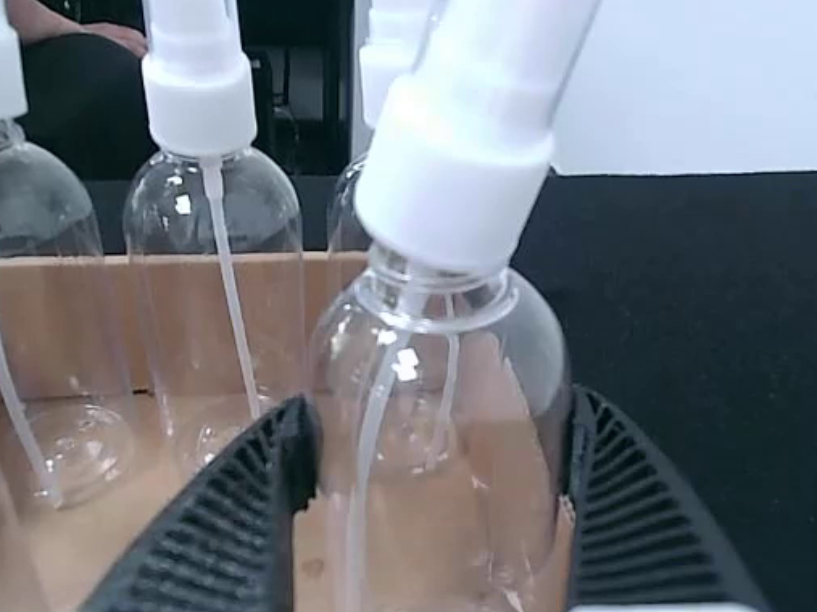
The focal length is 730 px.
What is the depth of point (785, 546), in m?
0.207
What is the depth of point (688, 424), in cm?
24.0
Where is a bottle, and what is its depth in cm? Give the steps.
Position in the image: (211, 215)
Edges: (126, 209), (286, 180)
Apparent size = √((286 − 126)² + (209 − 180)²) = 163 px
Real size ≈ 3.9 cm
Depth = focal length × real size / apparent size = 730 × 3.9 / 163 = 17.5 cm
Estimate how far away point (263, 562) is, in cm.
9.3
